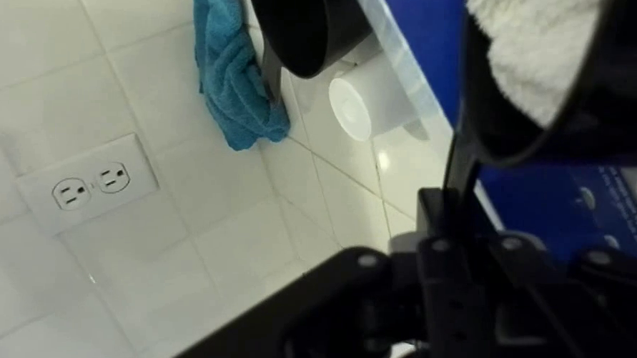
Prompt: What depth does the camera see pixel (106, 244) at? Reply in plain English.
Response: It's roughly 23.3 in from the lens.

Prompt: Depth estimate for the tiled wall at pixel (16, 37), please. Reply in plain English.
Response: 18.8 in, roughly.

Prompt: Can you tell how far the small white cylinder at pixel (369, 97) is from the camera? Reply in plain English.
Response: Depth: 10.6 in.

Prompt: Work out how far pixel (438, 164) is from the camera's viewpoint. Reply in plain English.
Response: Approximately 12.5 in.

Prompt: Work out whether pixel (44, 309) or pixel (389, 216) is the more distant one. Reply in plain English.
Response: Probably pixel (44, 309).

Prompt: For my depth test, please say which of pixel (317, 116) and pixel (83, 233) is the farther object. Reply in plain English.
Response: Pixel (83, 233) is further.

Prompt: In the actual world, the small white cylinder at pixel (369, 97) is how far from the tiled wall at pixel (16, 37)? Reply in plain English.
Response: Straight line: 14.5 in.

